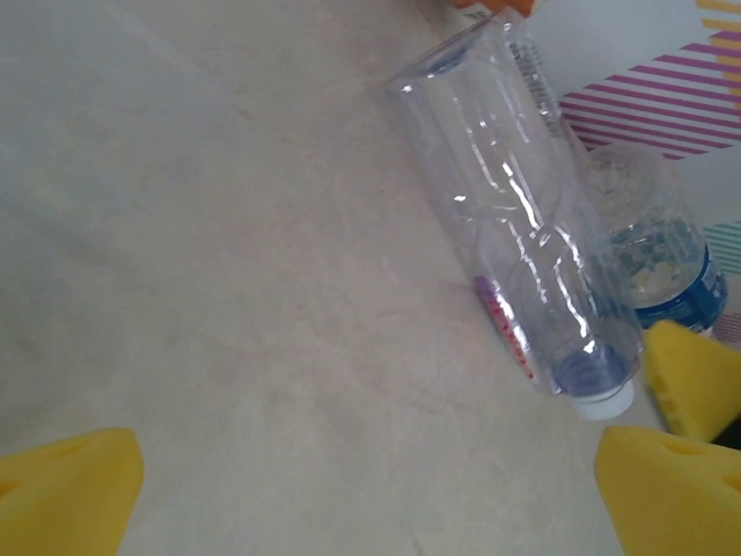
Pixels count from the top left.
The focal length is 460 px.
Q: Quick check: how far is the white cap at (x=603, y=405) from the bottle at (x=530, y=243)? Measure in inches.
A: ~3.7 inches
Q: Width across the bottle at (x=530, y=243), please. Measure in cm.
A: ~5.6 centimetres
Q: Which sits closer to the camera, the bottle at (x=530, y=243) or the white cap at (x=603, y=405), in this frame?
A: the bottle
